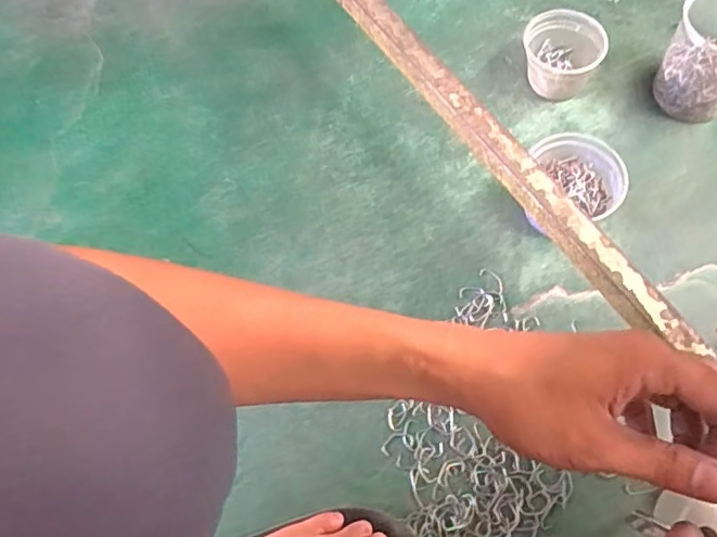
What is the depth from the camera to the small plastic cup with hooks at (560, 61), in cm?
80.5
